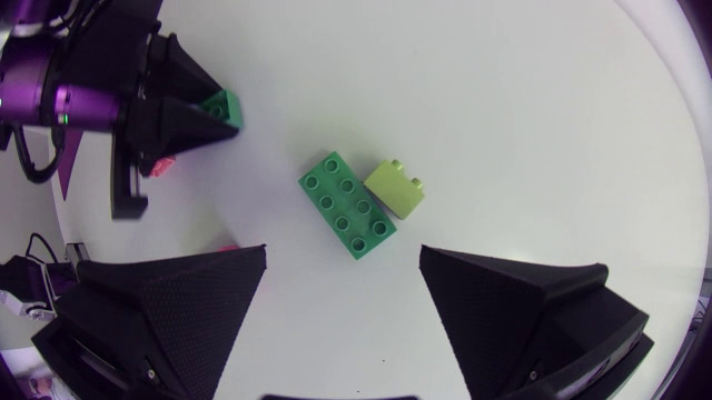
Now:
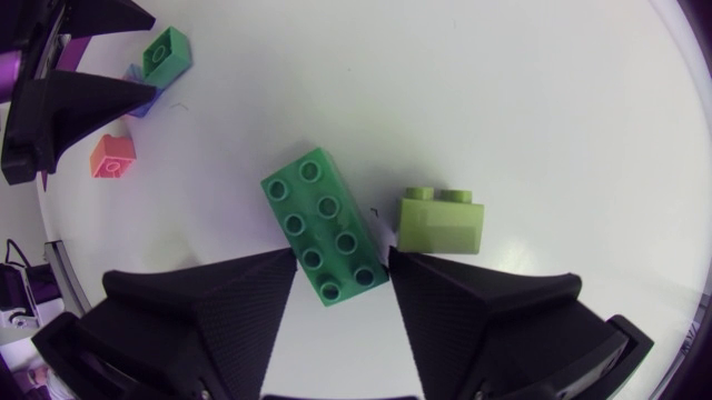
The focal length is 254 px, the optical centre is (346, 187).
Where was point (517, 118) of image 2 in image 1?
[464, 117]
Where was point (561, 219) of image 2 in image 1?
[510, 188]
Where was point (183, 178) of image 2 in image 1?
[221, 174]
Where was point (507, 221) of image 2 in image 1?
[462, 190]
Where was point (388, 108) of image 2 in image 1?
[370, 118]
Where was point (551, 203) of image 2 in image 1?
[498, 176]
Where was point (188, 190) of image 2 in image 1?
[226, 182]
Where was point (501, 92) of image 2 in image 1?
[450, 101]
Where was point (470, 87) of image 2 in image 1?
[427, 99]
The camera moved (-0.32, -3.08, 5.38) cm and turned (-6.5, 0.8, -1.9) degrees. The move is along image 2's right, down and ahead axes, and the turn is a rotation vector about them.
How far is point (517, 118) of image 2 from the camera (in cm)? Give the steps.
In image 1: (464, 117)
Lens distortion: too large to triangulate
Depth by eye ≈ 10.6 cm
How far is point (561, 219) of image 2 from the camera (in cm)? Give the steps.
In image 1: (510, 188)
Lens distortion: too large to triangulate
Depth by eye ≈ 10.2 cm
